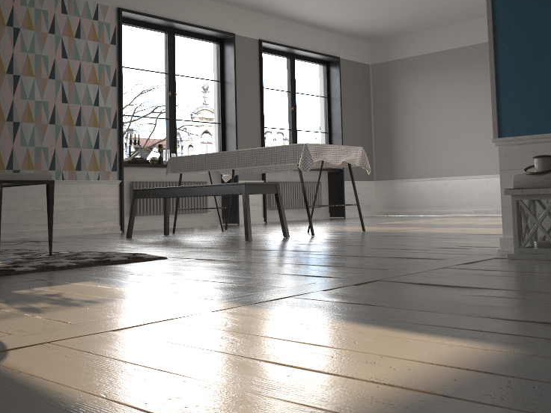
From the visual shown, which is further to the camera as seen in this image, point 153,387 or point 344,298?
point 344,298

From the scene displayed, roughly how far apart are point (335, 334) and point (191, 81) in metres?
47.6

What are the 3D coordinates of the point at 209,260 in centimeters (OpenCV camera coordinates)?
(-34, 28, 356)

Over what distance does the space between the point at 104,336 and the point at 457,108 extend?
9331 millimetres

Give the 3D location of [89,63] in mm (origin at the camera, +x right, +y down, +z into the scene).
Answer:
(-2091, -1615, 7468)

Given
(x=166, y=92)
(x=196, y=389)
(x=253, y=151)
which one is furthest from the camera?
(x=166, y=92)

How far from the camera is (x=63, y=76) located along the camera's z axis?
7.25 meters

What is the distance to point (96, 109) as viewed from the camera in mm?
7528

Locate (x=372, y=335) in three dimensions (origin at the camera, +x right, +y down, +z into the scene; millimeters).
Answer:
(214, 282, 1471)

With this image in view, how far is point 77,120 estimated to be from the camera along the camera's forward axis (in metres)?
7.37

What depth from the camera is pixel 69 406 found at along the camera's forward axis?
1.05 m

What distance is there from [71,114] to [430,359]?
671 centimetres

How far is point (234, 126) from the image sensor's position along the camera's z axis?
900 centimetres

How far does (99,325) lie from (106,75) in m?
6.34

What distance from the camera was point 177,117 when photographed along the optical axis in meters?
46.9

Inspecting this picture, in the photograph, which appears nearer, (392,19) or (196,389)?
(196,389)

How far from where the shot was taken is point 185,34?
28.5 feet

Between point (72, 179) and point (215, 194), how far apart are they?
253 centimetres

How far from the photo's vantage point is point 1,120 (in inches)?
267

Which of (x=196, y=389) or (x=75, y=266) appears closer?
(x=196, y=389)

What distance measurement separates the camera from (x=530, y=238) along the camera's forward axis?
300 centimetres

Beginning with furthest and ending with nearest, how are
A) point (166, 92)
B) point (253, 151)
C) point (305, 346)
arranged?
1. point (166, 92)
2. point (253, 151)
3. point (305, 346)

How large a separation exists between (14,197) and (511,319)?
618cm
